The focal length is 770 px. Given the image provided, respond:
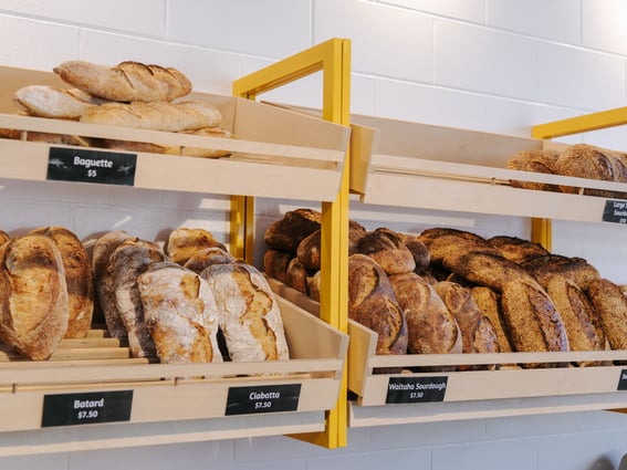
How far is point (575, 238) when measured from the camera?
2.45 metres

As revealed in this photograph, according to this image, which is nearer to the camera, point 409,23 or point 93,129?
point 93,129

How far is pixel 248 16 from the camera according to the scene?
1.96 metres

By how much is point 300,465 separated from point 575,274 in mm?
854

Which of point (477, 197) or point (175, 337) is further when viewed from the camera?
point (477, 197)

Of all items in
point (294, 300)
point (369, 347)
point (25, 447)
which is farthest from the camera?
point (294, 300)

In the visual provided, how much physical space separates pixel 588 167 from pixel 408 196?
1.97 ft

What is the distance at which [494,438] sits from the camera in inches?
92.1

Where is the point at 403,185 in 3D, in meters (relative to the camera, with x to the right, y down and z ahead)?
(0.18, -0.10, 1.53)

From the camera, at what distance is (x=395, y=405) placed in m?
1.57

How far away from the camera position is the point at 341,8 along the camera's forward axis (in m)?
2.10

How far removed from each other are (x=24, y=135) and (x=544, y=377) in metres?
1.15

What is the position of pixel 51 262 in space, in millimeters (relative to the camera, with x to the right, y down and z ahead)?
(-450, 47, 1335)

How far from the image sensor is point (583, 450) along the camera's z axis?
2502mm

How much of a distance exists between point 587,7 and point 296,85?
45.4 inches

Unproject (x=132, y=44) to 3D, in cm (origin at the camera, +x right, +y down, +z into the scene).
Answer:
(-42, -44, 181)

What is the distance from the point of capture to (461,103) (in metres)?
2.31

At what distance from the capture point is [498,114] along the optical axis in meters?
2.38

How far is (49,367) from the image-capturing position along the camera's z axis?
3.83 feet

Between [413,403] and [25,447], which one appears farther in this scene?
[413,403]

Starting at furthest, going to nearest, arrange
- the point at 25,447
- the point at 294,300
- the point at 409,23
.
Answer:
1. the point at 409,23
2. the point at 294,300
3. the point at 25,447

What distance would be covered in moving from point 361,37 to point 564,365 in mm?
1027

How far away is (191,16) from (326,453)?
3.82ft
